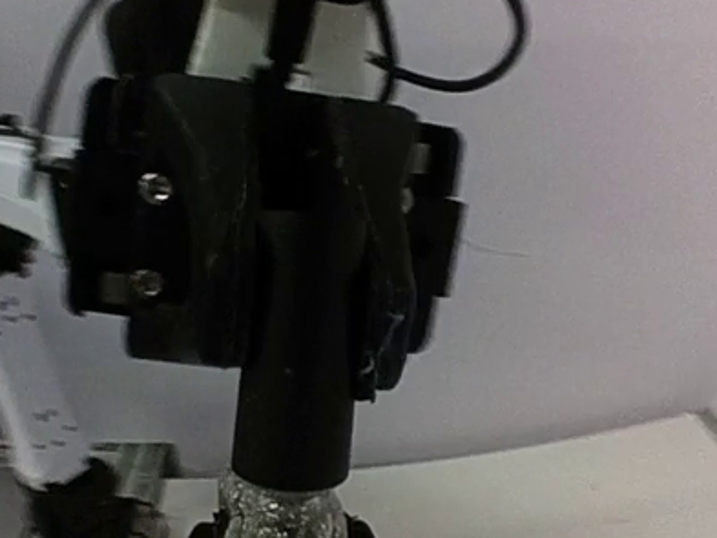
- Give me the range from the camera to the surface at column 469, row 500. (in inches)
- 26.9 inches
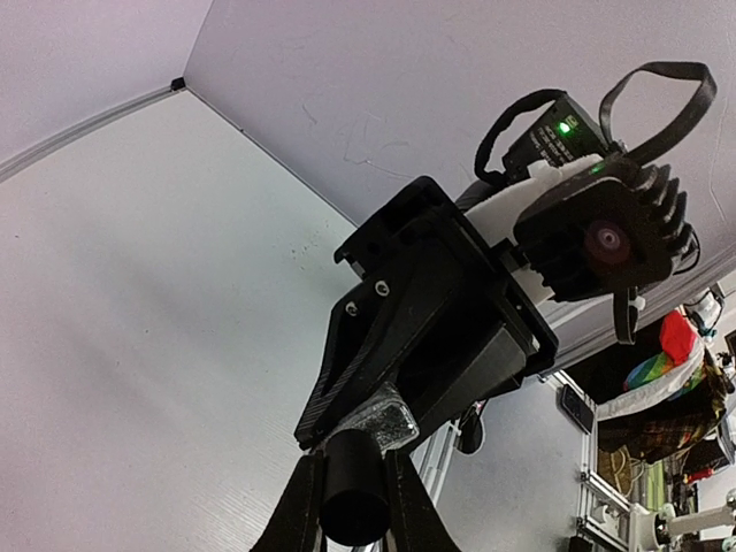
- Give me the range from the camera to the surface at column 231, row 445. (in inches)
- 16.5 inches
